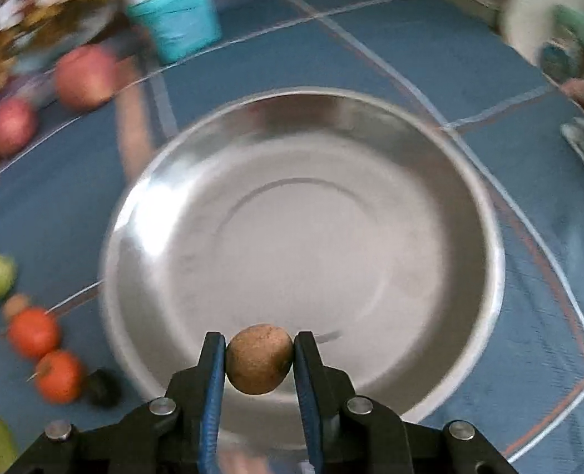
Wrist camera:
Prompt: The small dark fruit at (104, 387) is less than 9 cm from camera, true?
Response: No.

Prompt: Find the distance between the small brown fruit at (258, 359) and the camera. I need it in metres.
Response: 0.110 m.

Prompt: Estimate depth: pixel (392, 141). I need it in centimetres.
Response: 21.8 cm.

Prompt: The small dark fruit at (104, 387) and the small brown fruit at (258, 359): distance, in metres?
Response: 0.122 m.

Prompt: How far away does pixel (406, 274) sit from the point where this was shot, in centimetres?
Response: 19.4 cm.

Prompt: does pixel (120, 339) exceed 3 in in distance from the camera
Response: Yes.

